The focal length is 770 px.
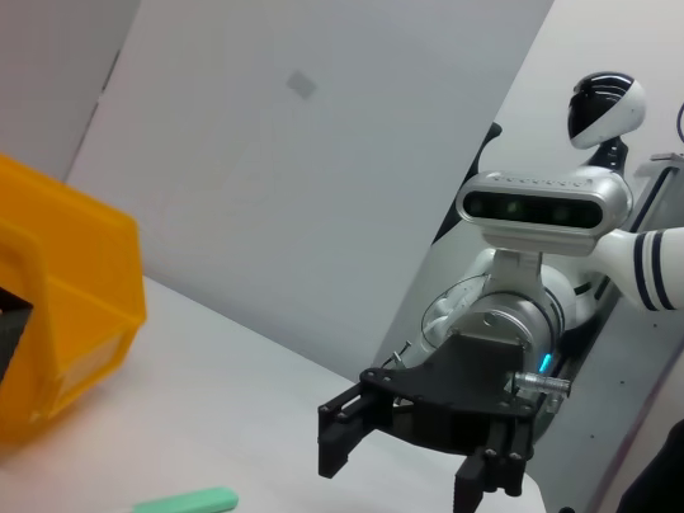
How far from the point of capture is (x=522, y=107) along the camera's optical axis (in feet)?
8.277

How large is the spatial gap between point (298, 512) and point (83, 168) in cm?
52.9

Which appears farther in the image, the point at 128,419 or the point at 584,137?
the point at 584,137

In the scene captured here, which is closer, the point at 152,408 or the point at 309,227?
the point at 152,408

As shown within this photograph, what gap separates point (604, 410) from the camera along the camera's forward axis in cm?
199.3

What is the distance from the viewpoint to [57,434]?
459 mm

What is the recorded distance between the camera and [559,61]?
8.088 ft

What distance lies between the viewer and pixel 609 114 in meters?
2.034

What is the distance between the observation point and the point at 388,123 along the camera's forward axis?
834 mm

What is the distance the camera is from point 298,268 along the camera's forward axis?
2.842 feet

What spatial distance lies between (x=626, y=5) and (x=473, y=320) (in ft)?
7.301

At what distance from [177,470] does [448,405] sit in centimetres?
19.1

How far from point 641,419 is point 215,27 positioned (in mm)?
1599

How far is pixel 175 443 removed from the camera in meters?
0.516

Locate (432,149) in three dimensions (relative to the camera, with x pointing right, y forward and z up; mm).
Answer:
(97, 836, 116)

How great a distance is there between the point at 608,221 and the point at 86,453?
329 millimetres

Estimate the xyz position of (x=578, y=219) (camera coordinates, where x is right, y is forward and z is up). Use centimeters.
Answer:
(13.5, 44.8, 2.1)

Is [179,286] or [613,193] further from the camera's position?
[179,286]

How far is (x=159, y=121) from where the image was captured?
33.83 inches

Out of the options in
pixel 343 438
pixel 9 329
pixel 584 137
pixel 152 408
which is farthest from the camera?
pixel 584 137

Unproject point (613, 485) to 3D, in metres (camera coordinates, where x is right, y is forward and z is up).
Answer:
(0.758, 2.204, -0.642)

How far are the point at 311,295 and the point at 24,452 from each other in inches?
18.46

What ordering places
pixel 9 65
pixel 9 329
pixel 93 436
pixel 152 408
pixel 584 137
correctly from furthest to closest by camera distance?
pixel 584 137 → pixel 9 65 → pixel 152 408 → pixel 93 436 → pixel 9 329
